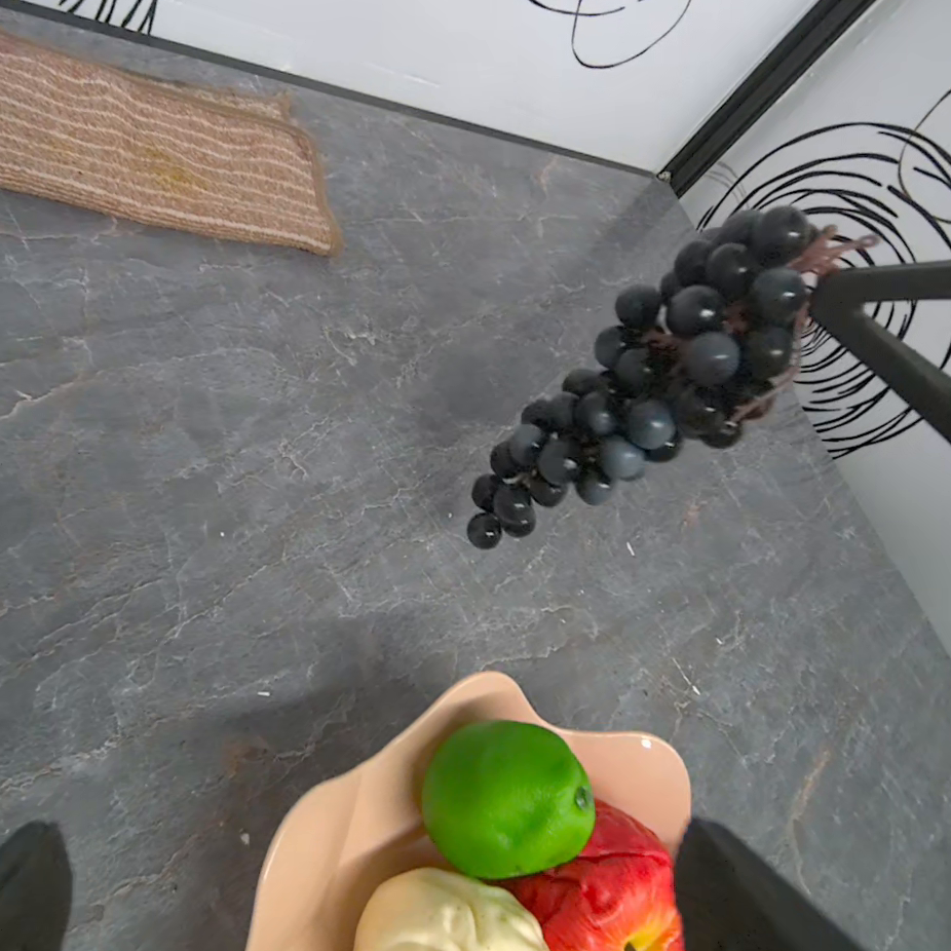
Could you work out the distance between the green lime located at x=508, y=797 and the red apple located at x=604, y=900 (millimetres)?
Best guess: 51 millimetres.
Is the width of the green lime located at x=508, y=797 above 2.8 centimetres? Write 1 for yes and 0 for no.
1
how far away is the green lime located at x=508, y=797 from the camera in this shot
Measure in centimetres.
Depth: 23.1 centimetres.
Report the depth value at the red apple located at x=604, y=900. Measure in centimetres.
23.9 centimetres or so.
